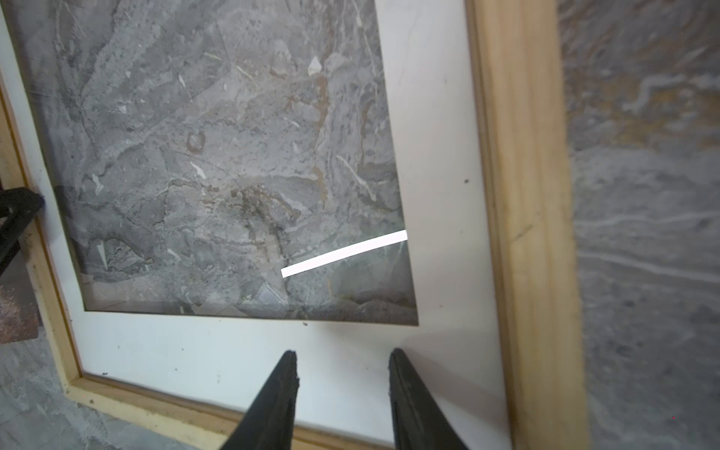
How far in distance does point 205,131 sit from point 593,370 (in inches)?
6.92

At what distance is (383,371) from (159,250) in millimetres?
148

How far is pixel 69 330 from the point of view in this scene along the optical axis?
0.226 meters

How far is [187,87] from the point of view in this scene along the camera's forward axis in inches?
4.99

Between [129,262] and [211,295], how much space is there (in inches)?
3.05

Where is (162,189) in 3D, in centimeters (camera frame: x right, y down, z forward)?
(-10.5, -1.7, 14.7)

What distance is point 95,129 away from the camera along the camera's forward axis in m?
0.165

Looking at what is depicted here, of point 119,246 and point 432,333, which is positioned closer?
point 432,333

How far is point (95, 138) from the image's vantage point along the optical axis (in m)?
0.166

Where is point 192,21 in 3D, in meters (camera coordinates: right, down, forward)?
(-0.070, -0.088, 0.118)

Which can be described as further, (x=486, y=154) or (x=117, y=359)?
(x=117, y=359)

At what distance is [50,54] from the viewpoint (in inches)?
6.77

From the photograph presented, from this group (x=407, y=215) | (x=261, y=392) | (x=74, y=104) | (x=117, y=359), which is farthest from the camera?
(x=117, y=359)

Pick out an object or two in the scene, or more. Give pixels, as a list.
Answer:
- rectangular window (233, 351)

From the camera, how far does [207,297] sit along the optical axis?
0.146m

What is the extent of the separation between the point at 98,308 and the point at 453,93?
0.282m

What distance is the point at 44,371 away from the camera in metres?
0.280

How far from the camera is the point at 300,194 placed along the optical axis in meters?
0.110
